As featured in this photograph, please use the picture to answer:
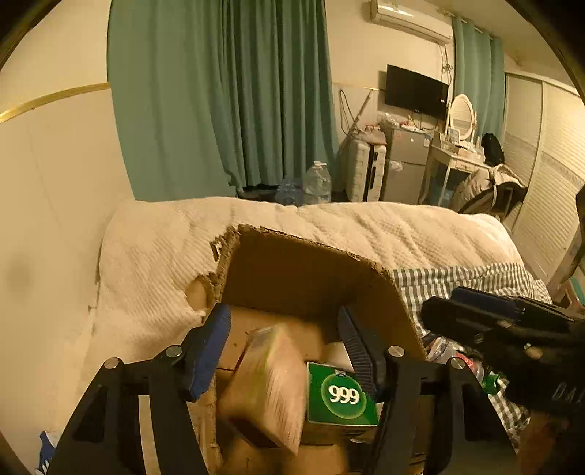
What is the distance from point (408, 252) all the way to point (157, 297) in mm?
581

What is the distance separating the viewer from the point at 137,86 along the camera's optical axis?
577 mm

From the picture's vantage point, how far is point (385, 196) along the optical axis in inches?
75.35

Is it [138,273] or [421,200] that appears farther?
[421,200]

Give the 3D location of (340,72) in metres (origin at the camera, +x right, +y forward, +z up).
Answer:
(0.535, 1.569, 1.676)

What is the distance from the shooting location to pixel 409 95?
1.550 meters

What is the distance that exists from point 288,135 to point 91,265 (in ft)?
6.754

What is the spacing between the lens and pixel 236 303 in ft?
1.079

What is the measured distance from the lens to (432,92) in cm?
146.6

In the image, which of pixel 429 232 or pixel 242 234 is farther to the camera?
pixel 429 232

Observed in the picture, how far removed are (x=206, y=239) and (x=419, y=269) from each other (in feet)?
1.632

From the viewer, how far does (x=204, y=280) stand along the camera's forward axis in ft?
0.575

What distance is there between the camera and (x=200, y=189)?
1.373 meters

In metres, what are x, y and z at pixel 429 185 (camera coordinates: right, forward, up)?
(1.574, 1.986, 0.704)

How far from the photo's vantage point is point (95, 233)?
1.648 ft

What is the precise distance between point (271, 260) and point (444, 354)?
0.317 metres

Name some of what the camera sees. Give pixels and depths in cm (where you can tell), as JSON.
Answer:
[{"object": "open cardboard box", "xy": [300, 270], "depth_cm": 30.0}, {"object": "tan carton", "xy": [271, 384]}, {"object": "bed", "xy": [329, 227], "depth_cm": 53.3}]

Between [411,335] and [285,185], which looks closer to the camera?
[411,335]
